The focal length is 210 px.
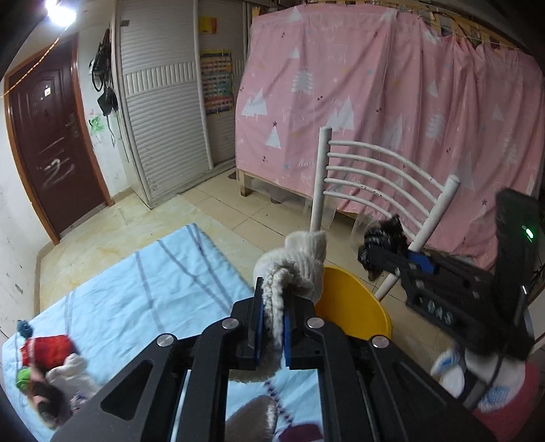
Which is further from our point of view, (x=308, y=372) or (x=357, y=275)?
(x=357, y=275)

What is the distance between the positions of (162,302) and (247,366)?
20.3cm

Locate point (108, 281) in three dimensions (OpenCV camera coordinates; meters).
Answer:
(-0.247, 0.074, 0.234)

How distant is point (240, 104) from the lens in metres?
1.31

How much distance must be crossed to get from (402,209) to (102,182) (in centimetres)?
247.9

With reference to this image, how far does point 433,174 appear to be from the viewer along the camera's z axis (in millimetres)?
871

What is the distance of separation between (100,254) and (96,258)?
0.06m

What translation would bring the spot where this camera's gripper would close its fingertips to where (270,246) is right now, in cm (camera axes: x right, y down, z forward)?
(-2.2, 6.1, 123.3)

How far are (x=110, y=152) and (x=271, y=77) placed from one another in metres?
1.76

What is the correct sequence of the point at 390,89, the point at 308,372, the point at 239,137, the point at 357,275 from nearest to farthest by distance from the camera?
the point at 308,372, the point at 390,89, the point at 357,275, the point at 239,137

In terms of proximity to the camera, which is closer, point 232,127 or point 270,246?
point 270,246

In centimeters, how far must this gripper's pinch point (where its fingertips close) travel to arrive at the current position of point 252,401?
12.0

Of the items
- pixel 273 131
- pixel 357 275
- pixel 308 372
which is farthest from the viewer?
pixel 273 131

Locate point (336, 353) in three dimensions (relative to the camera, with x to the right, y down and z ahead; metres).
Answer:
(0.022, 0.042, 0.061)

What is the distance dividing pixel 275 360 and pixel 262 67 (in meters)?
1.56

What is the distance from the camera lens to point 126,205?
1.78m

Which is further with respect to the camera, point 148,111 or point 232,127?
point 232,127

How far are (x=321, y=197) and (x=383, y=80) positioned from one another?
839 millimetres

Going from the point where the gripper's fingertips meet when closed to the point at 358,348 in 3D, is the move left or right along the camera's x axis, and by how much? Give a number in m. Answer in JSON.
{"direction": "right", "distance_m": 0.034}

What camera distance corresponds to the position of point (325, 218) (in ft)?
4.31

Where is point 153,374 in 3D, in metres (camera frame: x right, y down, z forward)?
(-0.040, 0.047, 0.048)

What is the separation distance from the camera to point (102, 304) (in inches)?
8.12

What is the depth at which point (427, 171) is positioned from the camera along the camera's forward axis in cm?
88.4

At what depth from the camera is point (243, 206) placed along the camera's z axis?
1694 mm

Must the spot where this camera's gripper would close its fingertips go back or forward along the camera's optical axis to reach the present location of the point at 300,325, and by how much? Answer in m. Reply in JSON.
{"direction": "back", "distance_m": 0.050}

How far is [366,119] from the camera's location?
3.041 feet

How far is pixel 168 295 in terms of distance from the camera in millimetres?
228
